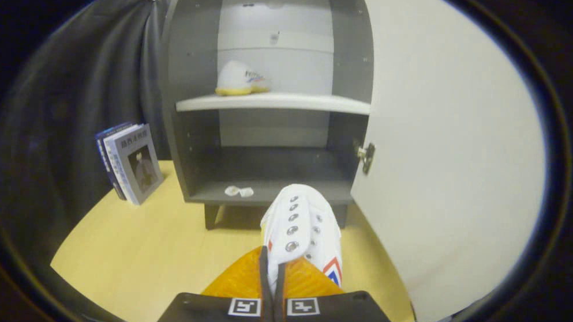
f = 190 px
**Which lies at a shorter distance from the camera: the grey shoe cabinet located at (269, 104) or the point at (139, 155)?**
the grey shoe cabinet located at (269, 104)

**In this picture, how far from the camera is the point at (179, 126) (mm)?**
263 millimeters

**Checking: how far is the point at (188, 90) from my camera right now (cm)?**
30.0 centimeters

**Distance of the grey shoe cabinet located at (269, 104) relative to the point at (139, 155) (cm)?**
42.4 centimeters

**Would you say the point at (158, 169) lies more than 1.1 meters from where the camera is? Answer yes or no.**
no

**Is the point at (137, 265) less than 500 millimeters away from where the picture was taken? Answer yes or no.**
yes

